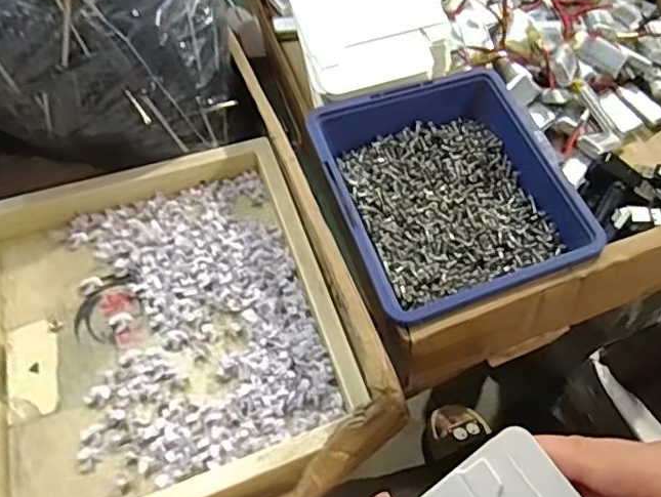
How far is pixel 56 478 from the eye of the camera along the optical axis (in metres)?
0.304

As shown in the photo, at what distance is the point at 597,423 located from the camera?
756 mm

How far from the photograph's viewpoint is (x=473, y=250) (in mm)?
326

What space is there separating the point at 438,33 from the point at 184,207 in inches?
7.39

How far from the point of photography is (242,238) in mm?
359

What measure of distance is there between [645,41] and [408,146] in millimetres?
228

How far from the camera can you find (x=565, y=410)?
807 millimetres

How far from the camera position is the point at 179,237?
14.42 inches

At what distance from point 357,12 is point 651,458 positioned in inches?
11.78

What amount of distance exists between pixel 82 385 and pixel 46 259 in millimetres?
84

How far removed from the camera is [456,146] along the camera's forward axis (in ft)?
1.179

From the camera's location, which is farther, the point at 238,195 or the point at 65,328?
the point at 238,195

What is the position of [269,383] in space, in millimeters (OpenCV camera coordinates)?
(-28, 66, 311)

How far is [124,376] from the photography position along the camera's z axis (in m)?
0.323

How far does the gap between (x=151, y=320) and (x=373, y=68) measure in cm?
18.8

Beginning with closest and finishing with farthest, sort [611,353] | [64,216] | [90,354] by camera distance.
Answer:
[90,354]
[64,216]
[611,353]

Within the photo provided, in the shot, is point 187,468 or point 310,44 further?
point 310,44

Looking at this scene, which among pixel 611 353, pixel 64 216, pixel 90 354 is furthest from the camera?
pixel 611 353

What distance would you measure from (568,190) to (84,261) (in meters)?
0.270

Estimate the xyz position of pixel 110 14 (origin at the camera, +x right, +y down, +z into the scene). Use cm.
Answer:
(-11.0, -12.1, 32.7)

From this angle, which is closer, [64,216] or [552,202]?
[552,202]

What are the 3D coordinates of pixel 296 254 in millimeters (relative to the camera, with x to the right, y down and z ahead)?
(-16, 3, 339)

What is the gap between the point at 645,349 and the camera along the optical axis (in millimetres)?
996
